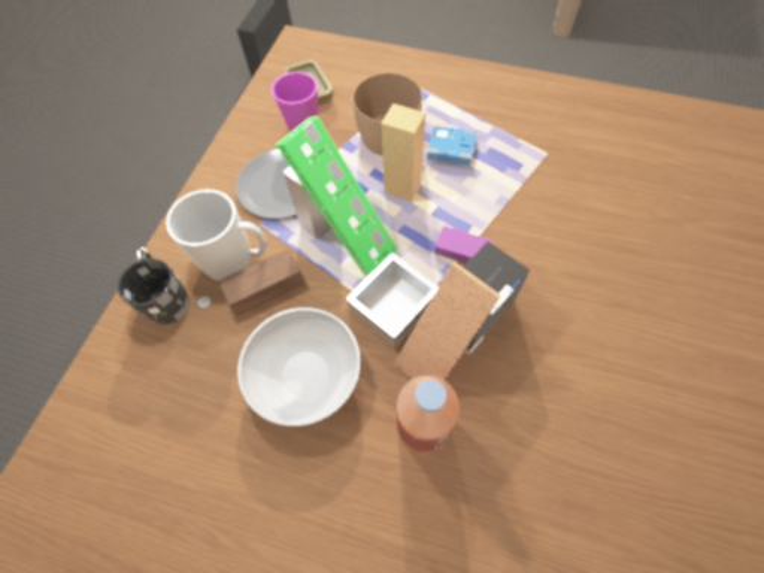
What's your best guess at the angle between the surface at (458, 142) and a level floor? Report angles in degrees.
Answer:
1 deg
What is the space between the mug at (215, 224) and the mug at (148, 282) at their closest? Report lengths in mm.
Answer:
27 mm
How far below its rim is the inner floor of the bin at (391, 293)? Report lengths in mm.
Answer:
38 mm
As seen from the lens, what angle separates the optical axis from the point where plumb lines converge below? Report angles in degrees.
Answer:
28 deg
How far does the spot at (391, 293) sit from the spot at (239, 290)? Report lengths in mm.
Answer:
214 mm
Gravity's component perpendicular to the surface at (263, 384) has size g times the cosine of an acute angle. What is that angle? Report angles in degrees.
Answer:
38 deg
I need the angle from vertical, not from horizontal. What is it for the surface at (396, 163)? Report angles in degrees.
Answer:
0 deg
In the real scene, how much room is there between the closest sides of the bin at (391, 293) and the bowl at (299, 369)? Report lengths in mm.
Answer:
29 mm
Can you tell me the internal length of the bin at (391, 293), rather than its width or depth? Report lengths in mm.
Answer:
81 mm
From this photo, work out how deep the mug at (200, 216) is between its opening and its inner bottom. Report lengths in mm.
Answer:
113 mm
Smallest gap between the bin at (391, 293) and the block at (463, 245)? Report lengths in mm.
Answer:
61 mm
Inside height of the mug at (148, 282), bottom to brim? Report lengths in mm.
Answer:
69 mm
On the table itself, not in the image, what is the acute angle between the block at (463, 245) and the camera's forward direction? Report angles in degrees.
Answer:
65 deg
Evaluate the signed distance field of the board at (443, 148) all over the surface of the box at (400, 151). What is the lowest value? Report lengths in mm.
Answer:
54 mm
